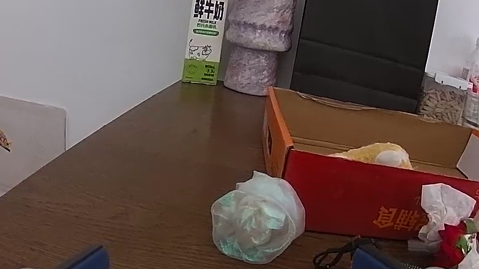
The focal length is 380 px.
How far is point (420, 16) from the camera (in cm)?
63.0
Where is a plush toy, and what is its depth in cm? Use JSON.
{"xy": [389, 154], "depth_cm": 31.2}
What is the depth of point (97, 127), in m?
0.971
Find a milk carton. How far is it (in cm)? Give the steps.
Position in the image: (210, 4)
Edge pixels: (189, 25), (223, 30)
Apparent size = √((223 − 189)² + (30 − 25)²) = 34 px
Physical size ≈ 6.9 cm
Distance from the camera = focal length × physical size ÷ apparent size = 380 × 6.9 ÷ 34 = 77.1 cm
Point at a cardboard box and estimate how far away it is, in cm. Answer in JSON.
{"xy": [349, 198], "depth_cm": 30.0}
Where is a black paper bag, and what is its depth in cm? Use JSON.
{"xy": [369, 16], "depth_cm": 65.8}
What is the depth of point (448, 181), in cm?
28.8
